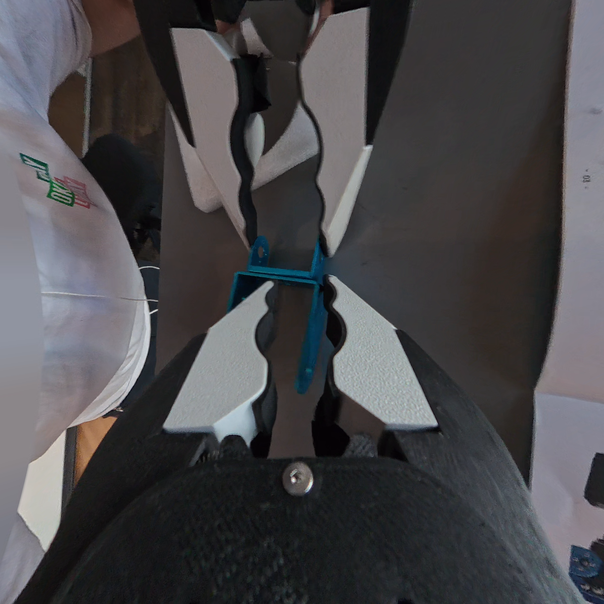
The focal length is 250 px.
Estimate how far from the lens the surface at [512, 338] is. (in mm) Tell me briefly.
Roughly 129 millimetres from the viewpoint.
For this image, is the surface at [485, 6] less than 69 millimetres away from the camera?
Nope
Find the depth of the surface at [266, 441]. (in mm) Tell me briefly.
The depth is 170 millimetres.
